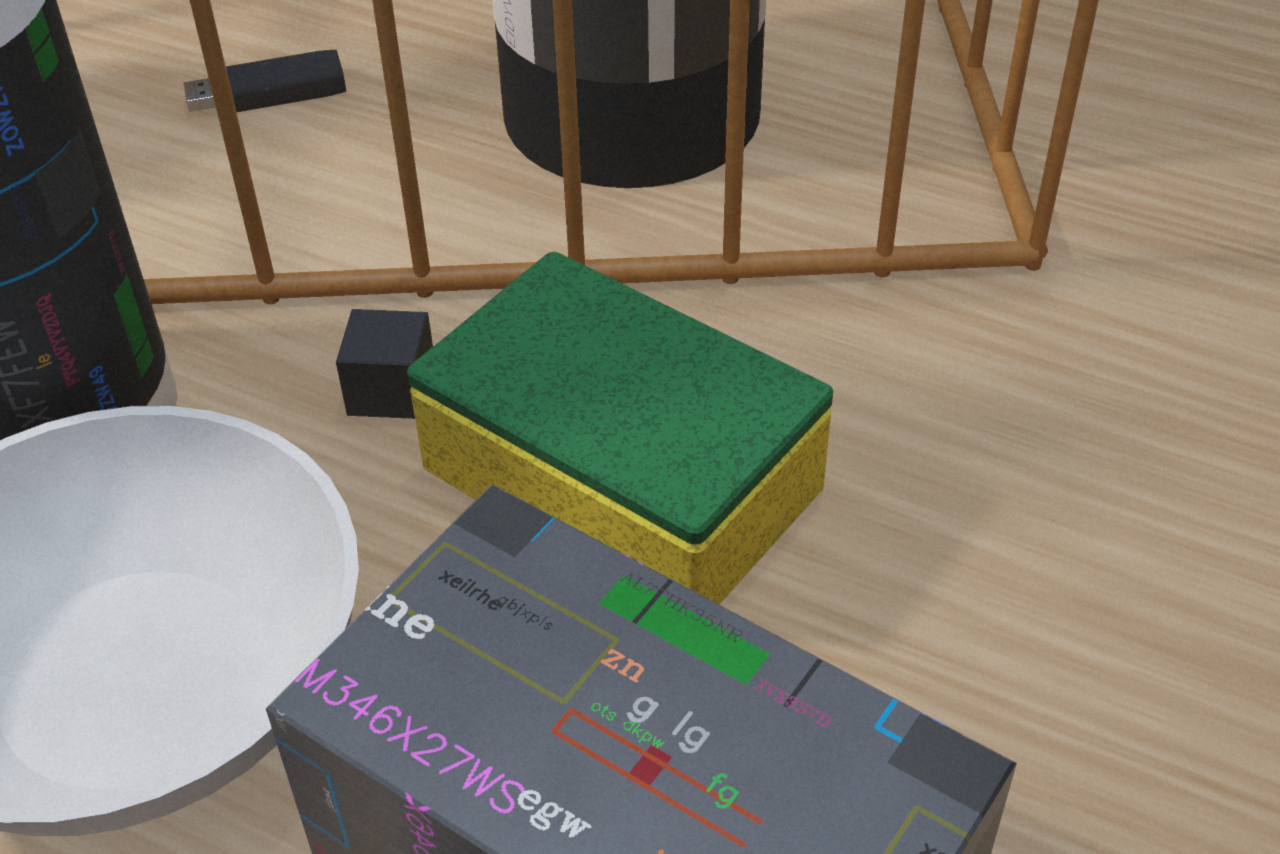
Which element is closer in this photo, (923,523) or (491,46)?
(923,523)

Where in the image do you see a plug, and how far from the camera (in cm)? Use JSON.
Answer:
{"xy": [274, 81], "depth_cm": 54.6}

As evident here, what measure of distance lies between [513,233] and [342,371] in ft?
0.30

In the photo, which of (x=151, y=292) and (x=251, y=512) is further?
(x=151, y=292)

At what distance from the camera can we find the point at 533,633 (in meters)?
0.30

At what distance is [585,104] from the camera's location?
19.56 inches

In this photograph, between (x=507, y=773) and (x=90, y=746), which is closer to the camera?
(x=507, y=773)

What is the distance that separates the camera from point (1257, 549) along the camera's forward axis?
410 mm

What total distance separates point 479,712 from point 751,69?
28.4 cm

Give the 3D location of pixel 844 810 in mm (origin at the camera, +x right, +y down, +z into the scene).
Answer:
(35, 66, 276)

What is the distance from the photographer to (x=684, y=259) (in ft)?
1.57

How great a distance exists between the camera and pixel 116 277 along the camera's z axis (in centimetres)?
40.4

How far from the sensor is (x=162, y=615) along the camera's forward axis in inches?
15.54

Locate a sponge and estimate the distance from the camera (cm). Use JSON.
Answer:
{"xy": [624, 423], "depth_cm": 39.1}

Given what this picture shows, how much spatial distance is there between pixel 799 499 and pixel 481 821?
16.0 cm

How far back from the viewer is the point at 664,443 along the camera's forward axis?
38.6 centimetres

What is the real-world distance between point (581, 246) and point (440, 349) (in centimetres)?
7.8

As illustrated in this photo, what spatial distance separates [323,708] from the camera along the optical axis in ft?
0.96

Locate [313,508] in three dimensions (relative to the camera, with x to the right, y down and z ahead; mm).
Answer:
(-79, 20, 387)
